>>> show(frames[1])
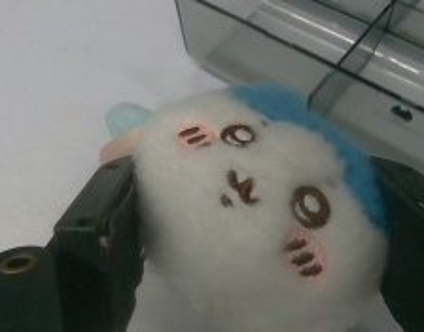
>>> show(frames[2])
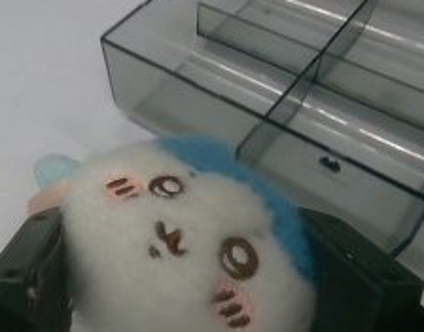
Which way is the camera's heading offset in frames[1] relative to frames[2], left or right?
left
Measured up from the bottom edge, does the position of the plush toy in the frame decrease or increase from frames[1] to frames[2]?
decrease
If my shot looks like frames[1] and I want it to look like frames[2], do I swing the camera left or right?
right
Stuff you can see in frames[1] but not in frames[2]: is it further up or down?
down
